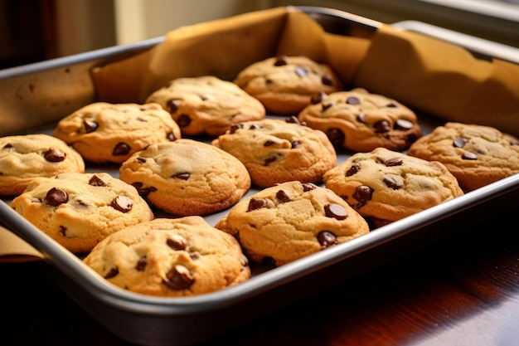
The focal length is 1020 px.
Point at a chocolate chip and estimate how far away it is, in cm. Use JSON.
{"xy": [178, 278], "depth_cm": 45.0}
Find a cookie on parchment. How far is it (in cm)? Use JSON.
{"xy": [170, 259], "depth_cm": 46.1}
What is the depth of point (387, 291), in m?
0.492
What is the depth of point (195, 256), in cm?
46.8
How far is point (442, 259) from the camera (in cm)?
51.9
